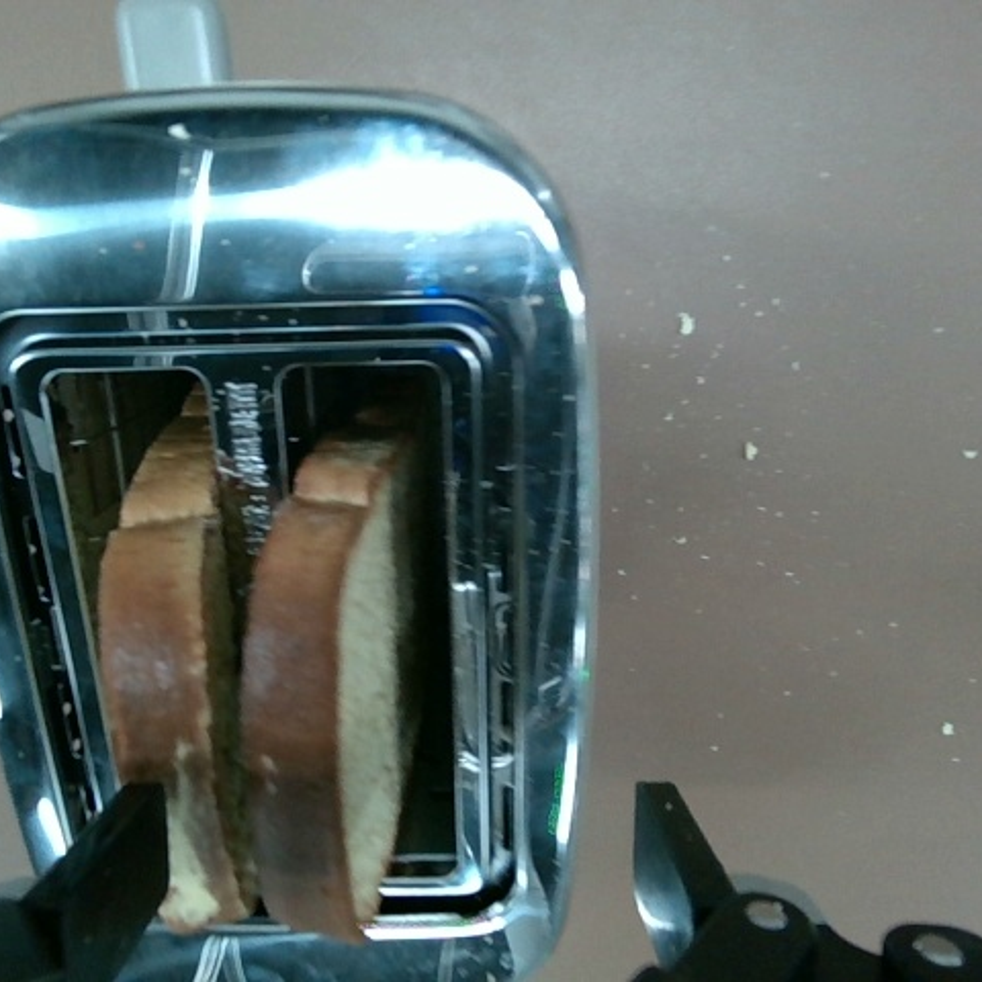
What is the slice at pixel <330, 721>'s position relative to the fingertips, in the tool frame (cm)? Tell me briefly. Head 1.3 cm left, 2.2 cm up and 1.4 cm back.
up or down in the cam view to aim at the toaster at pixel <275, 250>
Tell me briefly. Camera frame says up.
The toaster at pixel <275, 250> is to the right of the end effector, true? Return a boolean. False
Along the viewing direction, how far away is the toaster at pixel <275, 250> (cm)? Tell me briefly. About 16.0 cm from the camera.
